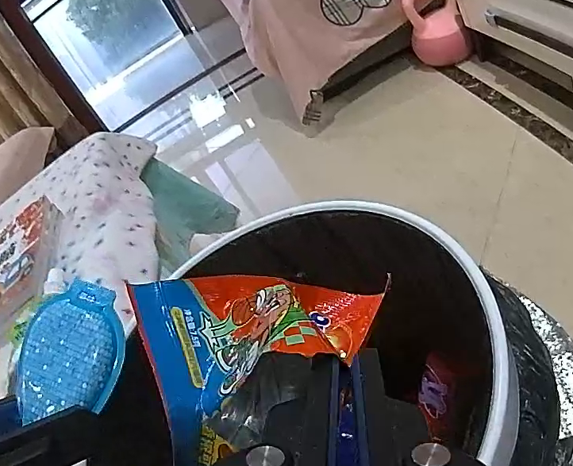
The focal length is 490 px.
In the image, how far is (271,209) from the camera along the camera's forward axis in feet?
4.033

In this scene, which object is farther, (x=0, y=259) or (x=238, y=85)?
(x=238, y=85)

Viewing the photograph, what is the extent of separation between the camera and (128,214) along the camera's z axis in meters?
0.460

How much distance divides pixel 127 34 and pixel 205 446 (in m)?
3.800

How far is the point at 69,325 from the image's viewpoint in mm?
167

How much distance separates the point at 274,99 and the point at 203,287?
5.329 ft

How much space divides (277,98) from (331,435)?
1692mm

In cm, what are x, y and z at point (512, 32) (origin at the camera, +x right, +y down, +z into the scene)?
(50.4, -46.0, 96.0)

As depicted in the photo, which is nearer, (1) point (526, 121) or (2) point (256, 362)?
(2) point (256, 362)

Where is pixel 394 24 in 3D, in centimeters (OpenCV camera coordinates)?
(29.3, -58.7, 125.9)

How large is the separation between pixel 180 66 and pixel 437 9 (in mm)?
2061

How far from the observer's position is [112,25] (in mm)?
3301

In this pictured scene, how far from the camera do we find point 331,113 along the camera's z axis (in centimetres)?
141.9

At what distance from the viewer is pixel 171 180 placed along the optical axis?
71.1 cm

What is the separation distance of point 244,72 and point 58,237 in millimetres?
1788

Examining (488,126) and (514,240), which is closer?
(514,240)

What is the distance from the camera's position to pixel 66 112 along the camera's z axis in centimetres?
216.3

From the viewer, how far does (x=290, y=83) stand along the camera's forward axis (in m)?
1.322

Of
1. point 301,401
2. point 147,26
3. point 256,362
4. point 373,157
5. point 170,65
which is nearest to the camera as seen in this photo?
point 301,401

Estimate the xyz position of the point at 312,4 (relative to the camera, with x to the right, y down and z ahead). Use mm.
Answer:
(58, -616, 1218)

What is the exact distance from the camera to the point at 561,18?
2.446 feet

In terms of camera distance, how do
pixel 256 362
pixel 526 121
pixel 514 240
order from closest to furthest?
pixel 256 362 < pixel 514 240 < pixel 526 121

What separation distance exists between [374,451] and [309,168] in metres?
1.201
